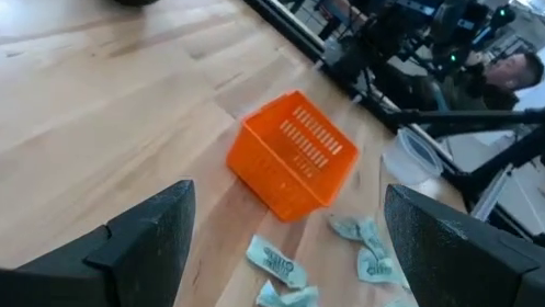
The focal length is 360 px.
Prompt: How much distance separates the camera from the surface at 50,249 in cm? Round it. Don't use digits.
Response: twenty-one centimetres

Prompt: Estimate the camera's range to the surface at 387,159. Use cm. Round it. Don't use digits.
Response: sixty-one centimetres

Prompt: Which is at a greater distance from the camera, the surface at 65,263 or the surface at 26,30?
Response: the surface at 26,30

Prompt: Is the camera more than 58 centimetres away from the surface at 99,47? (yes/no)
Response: no

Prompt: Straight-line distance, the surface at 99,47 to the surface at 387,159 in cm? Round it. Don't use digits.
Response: forty-seven centimetres

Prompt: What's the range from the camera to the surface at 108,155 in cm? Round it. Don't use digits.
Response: twenty-eight centimetres

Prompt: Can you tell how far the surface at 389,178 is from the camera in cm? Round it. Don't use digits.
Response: fifty-nine centimetres

